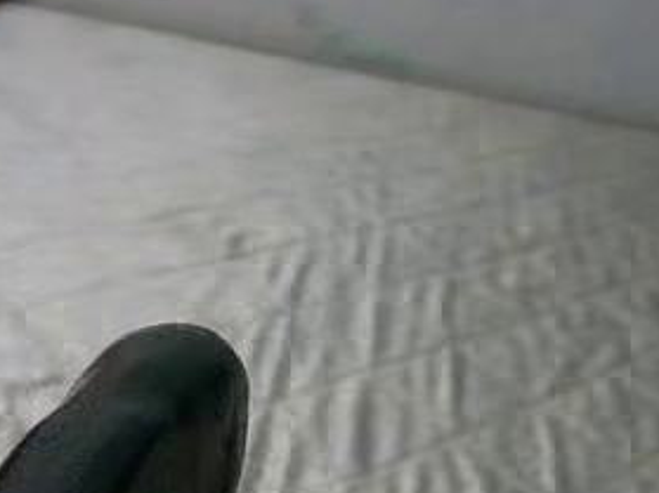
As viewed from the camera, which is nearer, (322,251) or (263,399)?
(263,399)

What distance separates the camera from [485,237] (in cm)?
100.0

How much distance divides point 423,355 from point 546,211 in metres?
0.361

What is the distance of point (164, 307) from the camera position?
80.3 centimetres

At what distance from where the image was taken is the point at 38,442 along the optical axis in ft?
0.259

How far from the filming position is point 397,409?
721 mm

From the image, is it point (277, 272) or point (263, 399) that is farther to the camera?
point (277, 272)

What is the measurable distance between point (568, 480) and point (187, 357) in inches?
24.61

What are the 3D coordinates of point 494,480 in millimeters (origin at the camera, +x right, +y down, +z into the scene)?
(116, 165, 662)

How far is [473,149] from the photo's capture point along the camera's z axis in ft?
3.981

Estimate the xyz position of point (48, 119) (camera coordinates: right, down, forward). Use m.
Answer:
(-0.292, -0.132, 1.097)

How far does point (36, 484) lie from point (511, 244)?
3.094 feet

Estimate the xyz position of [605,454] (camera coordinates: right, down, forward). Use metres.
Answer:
(0.210, 0.158, 0.703)

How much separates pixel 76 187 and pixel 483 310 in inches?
15.88

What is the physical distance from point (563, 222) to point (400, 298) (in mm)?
287

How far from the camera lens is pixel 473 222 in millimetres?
1025

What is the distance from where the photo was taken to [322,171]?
42.61 inches

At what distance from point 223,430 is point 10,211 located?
2.811ft

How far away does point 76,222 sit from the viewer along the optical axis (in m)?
0.909

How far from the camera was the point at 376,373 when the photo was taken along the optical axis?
0.758 m

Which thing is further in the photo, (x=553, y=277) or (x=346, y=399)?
(x=553, y=277)
